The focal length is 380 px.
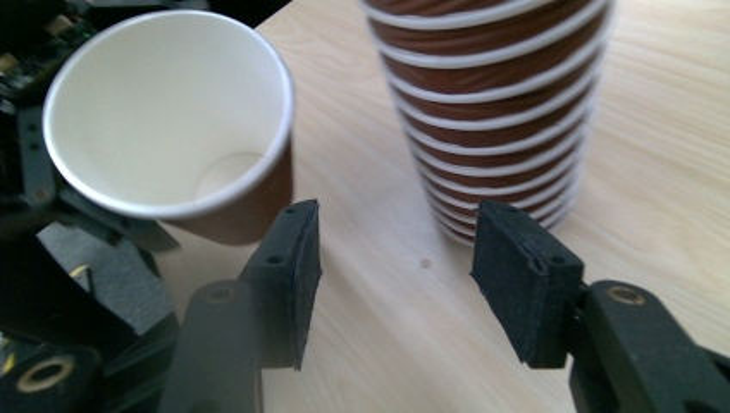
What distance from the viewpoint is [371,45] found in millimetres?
371

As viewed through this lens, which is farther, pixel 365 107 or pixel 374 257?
pixel 365 107

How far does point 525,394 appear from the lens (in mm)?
174

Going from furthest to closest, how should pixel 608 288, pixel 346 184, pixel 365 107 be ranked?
pixel 365 107 → pixel 346 184 → pixel 608 288

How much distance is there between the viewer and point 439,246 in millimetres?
230

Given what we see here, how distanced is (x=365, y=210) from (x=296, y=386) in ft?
0.388

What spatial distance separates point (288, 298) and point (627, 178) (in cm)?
22.2

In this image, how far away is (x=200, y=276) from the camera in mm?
280

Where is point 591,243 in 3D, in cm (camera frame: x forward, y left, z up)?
(20.2, -12.3, -2.0)

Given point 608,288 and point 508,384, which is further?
point 508,384

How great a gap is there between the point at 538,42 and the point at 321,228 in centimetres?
19.0

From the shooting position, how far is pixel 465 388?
0.184 m

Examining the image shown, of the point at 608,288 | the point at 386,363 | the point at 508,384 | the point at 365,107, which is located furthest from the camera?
the point at 365,107

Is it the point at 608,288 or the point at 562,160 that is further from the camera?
the point at 562,160

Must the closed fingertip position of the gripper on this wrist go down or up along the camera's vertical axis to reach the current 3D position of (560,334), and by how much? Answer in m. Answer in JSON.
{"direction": "down", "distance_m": 0.019}

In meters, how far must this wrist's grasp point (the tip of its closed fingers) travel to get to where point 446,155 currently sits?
0.064

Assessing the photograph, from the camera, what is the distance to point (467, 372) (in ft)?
0.615

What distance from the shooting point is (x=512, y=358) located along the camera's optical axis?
184 millimetres

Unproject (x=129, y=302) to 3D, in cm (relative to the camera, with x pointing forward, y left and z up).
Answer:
(119.4, 75.2, -30.8)

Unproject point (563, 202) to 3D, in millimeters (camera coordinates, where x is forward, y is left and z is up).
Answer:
(193, -103, 2)

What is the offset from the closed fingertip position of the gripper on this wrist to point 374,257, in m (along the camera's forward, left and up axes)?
(0.128, 0.002, -0.026)

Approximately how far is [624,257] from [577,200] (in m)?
0.040

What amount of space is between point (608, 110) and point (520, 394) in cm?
18.7

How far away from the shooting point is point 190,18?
15.3cm

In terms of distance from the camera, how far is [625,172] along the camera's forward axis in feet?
0.711

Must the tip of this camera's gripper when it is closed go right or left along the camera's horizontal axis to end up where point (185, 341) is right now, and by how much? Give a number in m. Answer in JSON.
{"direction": "left", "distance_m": 0.036}
